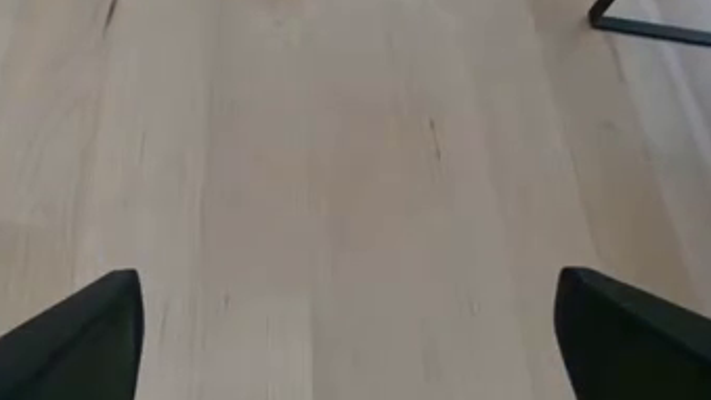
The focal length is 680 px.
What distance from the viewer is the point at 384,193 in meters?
0.320

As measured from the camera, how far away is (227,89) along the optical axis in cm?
32.4

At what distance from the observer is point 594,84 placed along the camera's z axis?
401 mm

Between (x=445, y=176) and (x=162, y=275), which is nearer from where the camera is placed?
(x=162, y=275)

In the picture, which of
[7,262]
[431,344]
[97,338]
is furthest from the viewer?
[431,344]

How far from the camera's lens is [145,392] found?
24.2 centimetres

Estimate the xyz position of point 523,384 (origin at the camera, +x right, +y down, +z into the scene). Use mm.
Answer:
(68, 76, 290)

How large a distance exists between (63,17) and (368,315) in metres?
0.203

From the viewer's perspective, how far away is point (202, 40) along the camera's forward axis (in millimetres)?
336

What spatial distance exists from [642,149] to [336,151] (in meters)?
0.173

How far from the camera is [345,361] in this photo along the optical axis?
27.2 centimetres

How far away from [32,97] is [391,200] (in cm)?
16.9

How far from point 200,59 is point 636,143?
237 millimetres

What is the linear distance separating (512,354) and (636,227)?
4.18 inches

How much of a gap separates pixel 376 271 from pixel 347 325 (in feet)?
0.097

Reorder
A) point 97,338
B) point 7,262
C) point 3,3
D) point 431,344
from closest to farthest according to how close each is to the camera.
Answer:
point 97,338, point 7,262, point 431,344, point 3,3

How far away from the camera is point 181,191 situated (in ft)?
0.948

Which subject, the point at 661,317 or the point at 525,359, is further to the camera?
the point at 525,359

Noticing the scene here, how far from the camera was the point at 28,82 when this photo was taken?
0.965ft

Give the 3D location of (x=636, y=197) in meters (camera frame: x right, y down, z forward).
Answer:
(0.141, -0.001, 0.364)

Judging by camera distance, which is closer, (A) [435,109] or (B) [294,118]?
(B) [294,118]

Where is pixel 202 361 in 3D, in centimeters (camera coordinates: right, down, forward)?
(-5.8, 6.1, 25.5)

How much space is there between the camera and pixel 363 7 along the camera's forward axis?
1.252 ft
